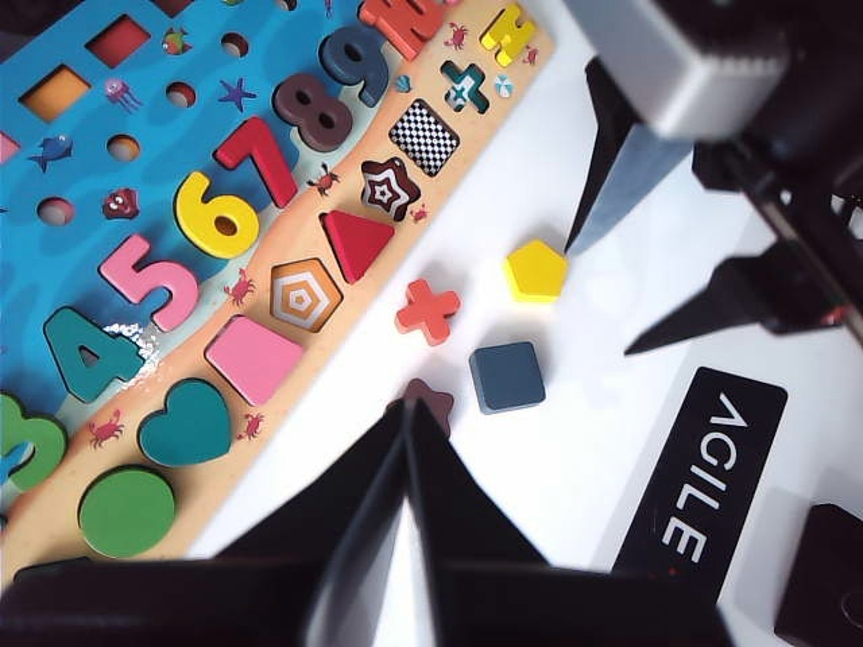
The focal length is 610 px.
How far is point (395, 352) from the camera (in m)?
0.336
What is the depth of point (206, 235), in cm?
29.2
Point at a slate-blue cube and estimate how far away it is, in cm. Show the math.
Position in the image: (507, 378)
Edges: (475, 384), (538, 369)
Size in the image = sqrt((538 - 475)**2 + (384 - 369)**2) = 65 px
Real size ~ 3.8 cm
Depth = focal length * real size / size in the image = 610 * 3.8 / 65 = 35.7 cm
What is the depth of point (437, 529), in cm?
7.2
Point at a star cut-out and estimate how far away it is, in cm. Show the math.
Position in the image: (391, 192)
Edges: (391, 158), (391, 216)
Size in the image = 216 - 158 = 58 px
Real size ~ 3.4 cm
Depth = focal length * real size / size in the image = 610 * 3.4 / 58 = 35.8 cm
